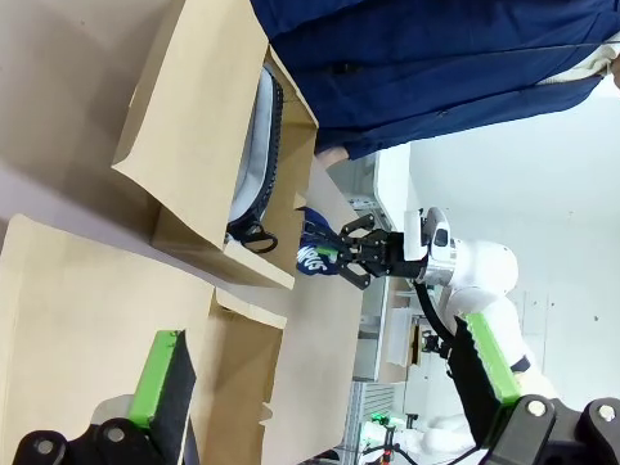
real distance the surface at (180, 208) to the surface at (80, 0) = 21 cm
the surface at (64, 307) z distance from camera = 27 cm
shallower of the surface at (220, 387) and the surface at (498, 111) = the surface at (220, 387)
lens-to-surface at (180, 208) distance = 33 cm
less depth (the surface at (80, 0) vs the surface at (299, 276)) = the surface at (80, 0)
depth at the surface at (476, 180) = 308 cm
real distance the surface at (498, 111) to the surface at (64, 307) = 72 cm
